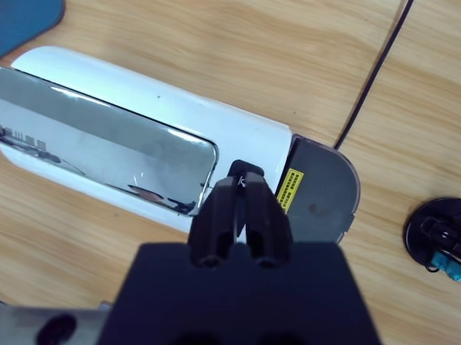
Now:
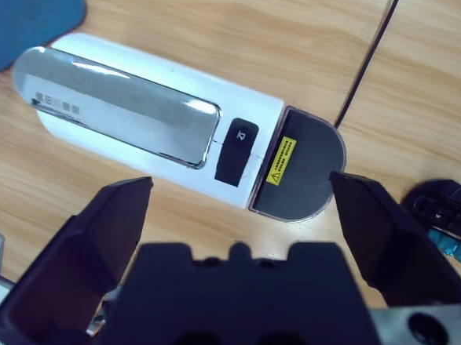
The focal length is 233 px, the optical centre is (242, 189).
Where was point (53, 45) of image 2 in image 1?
[14, 64]
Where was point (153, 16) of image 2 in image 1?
[140, 13]
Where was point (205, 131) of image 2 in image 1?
[199, 174]
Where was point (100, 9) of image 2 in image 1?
[81, 6]
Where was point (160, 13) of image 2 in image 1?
[148, 11]
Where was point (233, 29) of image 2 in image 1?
[229, 31]
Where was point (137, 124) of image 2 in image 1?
[116, 162]
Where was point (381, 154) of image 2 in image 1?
[387, 170]
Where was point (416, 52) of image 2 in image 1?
[428, 62]
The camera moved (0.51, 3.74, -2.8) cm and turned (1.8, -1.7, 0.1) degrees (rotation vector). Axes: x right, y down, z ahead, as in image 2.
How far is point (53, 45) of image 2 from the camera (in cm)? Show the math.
Same point in image 1: (14, 64)
Lens distortion: too large to triangulate
Depth by eye ≈ 18.0 cm
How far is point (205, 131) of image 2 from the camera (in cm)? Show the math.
Same point in image 1: (199, 174)
Lens distortion: small
Without the rotation = (199, 174) rotated by (-1.8, 1.7, -0.1) degrees = (206, 181)
Disparity in y = 181 - 131 = 50 px
Pixels from centre = 181 - 189 = -8 px
Depth = (focal length * move down - pixels from centre * move ahead) / disparity = (233 * 3.74 - (-8) * (-2.8)) / 50 = (871.42 - 22.4) / 50 = 849.02 / 50 = 17.0 cm
